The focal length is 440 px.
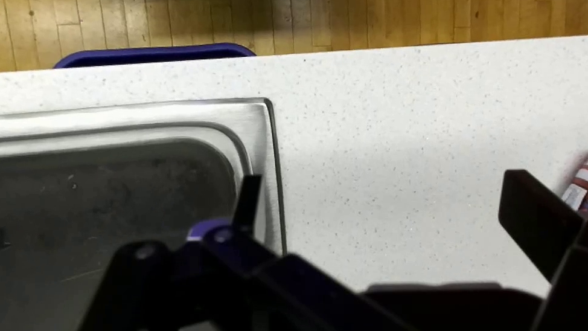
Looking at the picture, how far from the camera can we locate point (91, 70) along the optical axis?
427 millimetres

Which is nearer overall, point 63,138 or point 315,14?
point 63,138

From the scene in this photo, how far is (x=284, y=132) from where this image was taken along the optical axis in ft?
1.575

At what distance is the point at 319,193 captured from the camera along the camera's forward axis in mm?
504

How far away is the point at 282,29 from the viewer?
118.9 centimetres

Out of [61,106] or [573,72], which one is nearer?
[61,106]

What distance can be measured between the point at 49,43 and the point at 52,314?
762mm

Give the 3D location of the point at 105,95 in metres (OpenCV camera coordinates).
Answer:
(-0.185, -0.069, 0.434)

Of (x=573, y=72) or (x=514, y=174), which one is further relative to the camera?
(x=573, y=72)

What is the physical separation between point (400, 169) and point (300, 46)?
2.542 feet

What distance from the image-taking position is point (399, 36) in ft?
4.092

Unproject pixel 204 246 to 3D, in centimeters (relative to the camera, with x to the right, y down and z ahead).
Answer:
(-2.3, 2.0, 11.3)

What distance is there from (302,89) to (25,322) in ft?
1.568

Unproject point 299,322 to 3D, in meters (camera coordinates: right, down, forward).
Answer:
(0.001, 0.030, 0.085)

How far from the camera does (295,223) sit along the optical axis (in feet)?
1.661

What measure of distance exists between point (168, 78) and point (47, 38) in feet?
2.764

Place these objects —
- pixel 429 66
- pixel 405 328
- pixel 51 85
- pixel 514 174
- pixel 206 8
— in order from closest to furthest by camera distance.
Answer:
1. pixel 405 328
2. pixel 514 174
3. pixel 51 85
4. pixel 429 66
5. pixel 206 8

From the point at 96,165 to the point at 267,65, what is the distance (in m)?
0.249

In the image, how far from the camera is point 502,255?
1.868 ft

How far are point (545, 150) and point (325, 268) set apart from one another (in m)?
0.311

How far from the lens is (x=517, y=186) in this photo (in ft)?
0.484

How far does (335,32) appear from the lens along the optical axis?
121.5 cm

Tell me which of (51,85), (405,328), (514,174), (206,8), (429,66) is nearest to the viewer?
(405,328)
